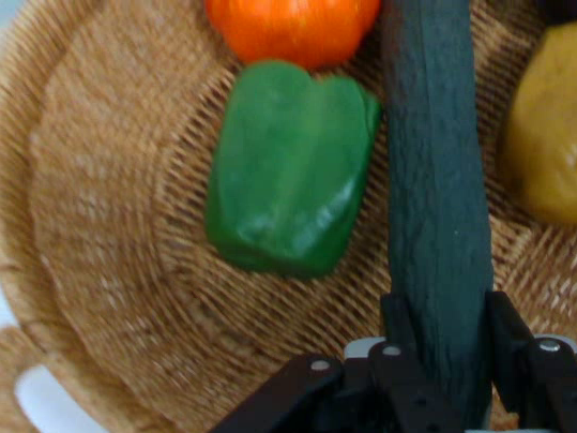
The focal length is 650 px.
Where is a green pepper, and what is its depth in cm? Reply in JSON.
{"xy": [299, 133], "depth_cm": 24.5}
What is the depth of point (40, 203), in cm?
26.1
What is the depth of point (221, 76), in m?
0.32
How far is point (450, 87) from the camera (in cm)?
20.5
